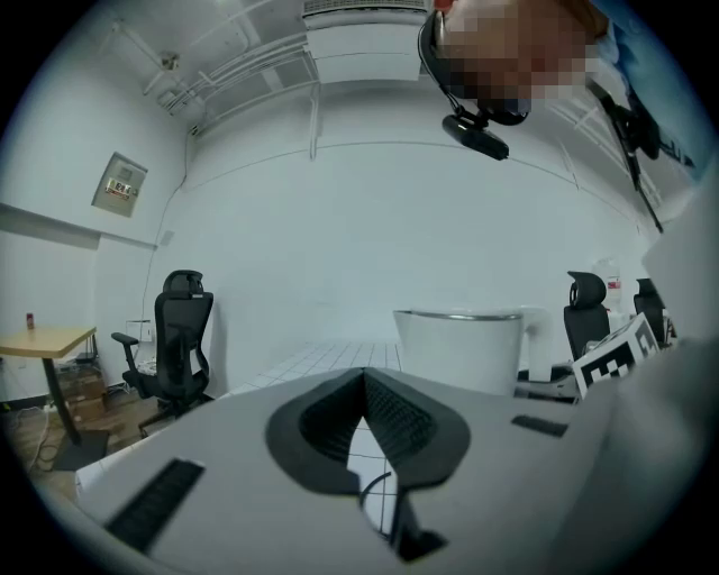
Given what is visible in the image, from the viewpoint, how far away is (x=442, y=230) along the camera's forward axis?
915 mm

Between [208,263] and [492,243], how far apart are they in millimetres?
2003

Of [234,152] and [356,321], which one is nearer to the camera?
[356,321]

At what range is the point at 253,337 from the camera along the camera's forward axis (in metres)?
0.974

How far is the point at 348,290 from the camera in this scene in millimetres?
940

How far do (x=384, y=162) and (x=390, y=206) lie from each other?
343 mm

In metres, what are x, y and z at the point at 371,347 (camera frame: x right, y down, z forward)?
(0.054, 0.306, 0.803)

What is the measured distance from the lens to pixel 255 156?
107.6 cm

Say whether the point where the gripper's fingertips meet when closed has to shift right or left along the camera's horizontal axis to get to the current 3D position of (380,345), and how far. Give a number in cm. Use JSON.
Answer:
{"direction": "right", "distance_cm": 9.5}

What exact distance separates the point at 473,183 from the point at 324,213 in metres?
1.015

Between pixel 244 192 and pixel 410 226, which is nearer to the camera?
pixel 410 226

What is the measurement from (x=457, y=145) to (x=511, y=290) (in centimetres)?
109.7

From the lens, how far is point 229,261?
1.025m

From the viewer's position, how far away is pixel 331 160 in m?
1.006

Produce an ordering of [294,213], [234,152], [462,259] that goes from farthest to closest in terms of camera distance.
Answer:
[234,152] → [294,213] → [462,259]

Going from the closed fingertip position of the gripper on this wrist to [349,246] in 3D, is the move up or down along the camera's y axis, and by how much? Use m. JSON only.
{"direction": "up", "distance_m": 0.278}

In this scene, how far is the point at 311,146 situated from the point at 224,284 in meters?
1.185

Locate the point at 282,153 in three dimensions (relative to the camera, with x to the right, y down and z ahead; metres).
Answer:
(-0.603, -1.029, 1.050)

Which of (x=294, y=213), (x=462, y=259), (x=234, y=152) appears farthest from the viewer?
(x=234, y=152)

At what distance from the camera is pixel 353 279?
94.2 centimetres

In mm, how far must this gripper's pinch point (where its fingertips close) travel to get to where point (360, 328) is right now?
833

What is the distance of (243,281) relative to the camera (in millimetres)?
1004

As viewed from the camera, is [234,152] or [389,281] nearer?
[389,281]

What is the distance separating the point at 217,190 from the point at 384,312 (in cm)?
169.1

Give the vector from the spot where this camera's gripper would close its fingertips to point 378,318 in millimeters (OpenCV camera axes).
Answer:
(89, 128, 807)

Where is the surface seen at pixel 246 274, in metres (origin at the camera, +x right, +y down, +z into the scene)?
(-0.756, -0.073, 1.005)

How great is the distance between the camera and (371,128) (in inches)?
39.74
